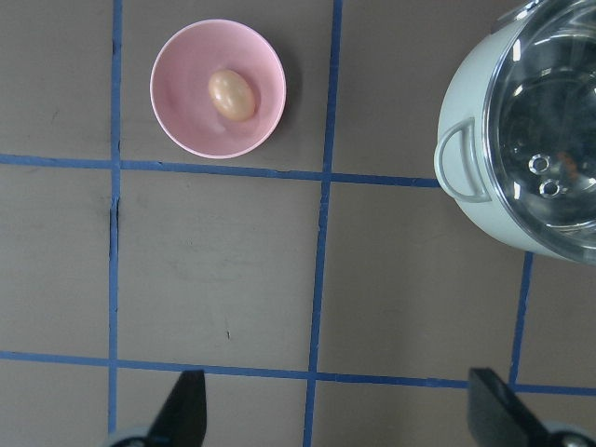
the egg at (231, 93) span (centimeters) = 5.9
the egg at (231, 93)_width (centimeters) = 4.2
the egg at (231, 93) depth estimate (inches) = 18.2
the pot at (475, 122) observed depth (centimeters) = 35.8
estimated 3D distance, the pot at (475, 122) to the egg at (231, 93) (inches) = 9.8
